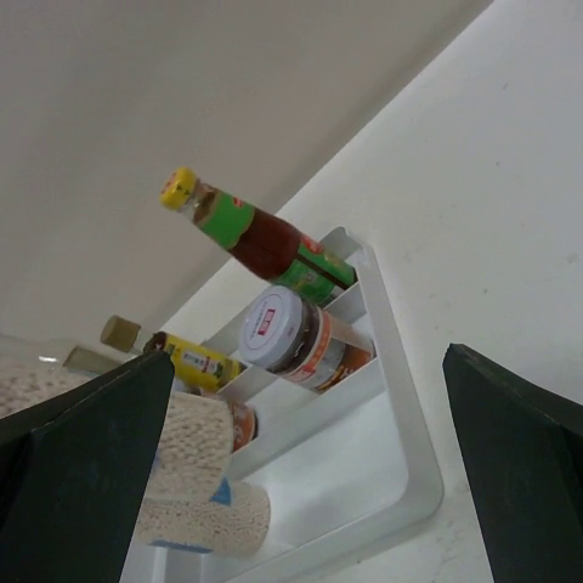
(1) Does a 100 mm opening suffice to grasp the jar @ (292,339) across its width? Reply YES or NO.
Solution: YES.
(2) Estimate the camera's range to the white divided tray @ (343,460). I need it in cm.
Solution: Around 36.4 cm.
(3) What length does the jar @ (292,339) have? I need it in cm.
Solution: Around 9.1 cm.
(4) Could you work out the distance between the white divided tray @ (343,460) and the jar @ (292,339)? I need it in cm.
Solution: Around 10.7 cm.
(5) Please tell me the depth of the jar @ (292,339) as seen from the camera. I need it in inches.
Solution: Around 13.1 in.
